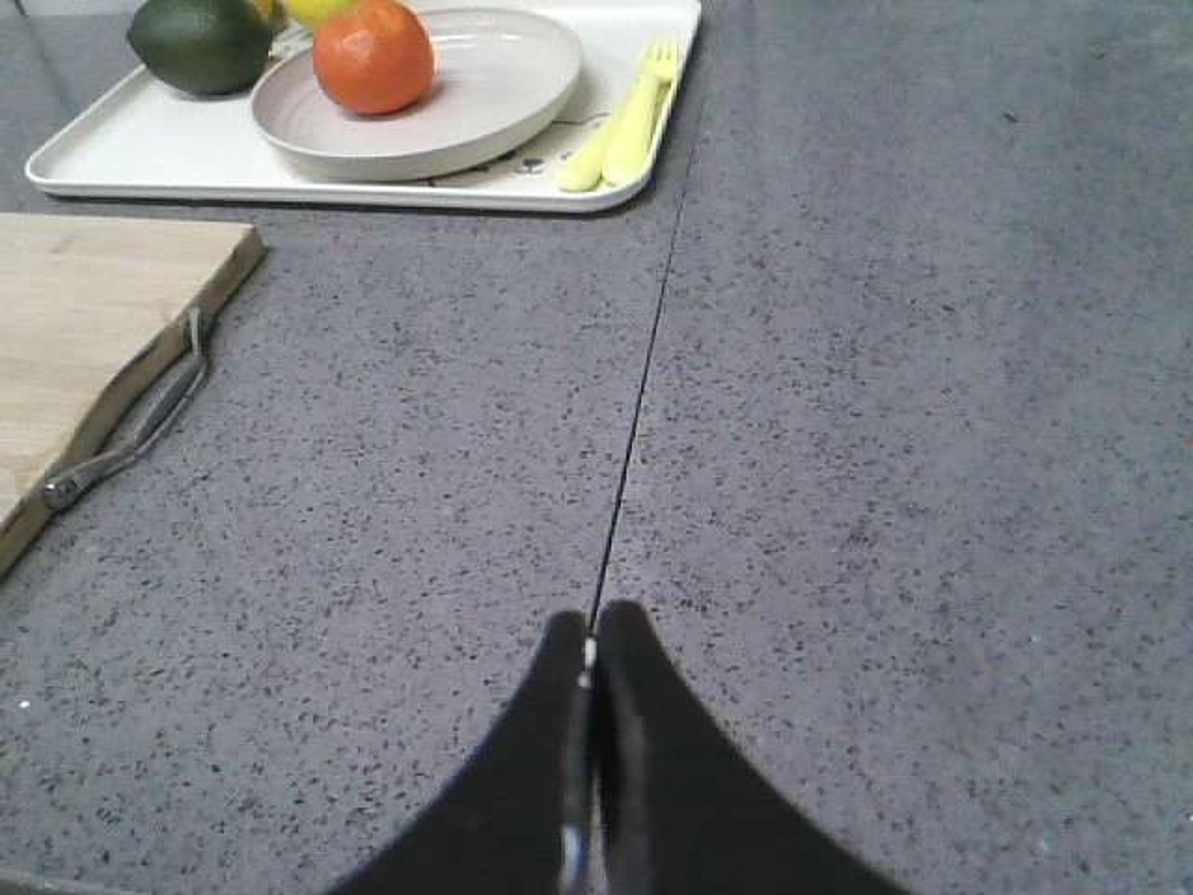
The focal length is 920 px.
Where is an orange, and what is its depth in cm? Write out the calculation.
Pixel: (375, 56)
Opposite edges: (322, 83), (425, 31)
Size in the image = √((425 - 322)² + (83 - 31)²) = 115 px
Physical size ≈ 6.8 cm
Depth = focal length · physical size / size in the image = 920 · 6.8 / 115 = 54.4 cm
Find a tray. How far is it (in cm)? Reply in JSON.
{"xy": [151, 140], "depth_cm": 58.4}
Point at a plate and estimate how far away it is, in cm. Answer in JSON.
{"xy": [507, 64], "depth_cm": 61.3}
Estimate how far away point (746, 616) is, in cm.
29.6
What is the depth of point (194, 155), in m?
0.563
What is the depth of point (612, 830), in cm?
8.7
